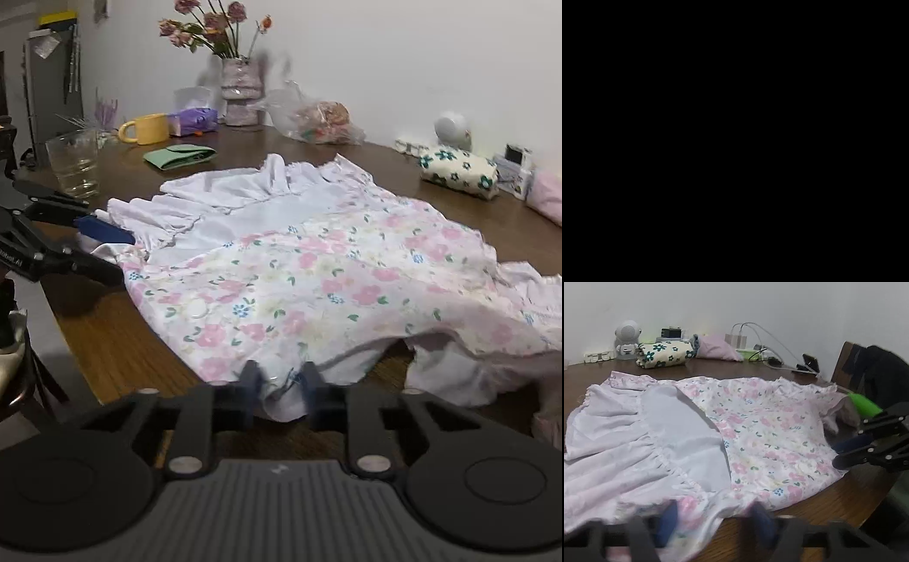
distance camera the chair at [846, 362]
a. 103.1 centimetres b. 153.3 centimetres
a.
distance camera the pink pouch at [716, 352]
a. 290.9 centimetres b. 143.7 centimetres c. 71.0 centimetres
c.
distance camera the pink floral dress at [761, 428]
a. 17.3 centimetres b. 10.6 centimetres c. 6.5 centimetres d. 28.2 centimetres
d.
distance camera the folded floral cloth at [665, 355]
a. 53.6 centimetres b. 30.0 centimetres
a.
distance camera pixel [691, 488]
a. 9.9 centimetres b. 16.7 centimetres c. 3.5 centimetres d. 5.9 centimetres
b.
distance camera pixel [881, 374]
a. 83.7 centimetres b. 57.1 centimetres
a.
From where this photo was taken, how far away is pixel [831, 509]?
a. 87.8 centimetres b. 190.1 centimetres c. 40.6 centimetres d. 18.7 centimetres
d.
